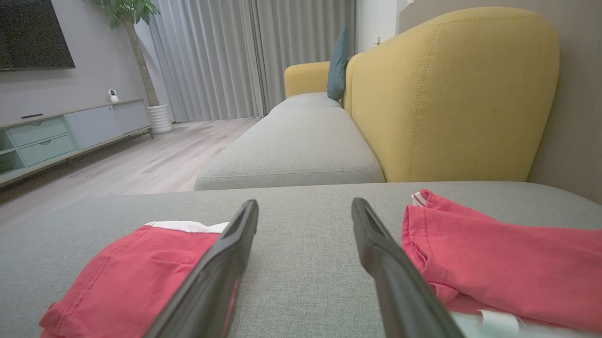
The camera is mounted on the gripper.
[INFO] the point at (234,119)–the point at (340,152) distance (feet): 11.3
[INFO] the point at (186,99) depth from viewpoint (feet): 12.3
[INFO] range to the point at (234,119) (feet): 12.4
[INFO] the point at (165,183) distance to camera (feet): 5.0
